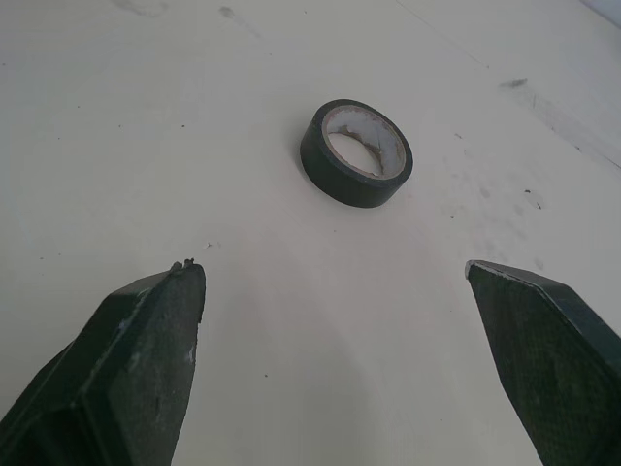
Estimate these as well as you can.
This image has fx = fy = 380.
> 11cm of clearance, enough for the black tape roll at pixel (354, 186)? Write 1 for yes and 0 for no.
1
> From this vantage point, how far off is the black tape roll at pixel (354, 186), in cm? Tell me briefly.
The black tape roll at pixel (354, 186) has a depth from the camera of 16.7cm.
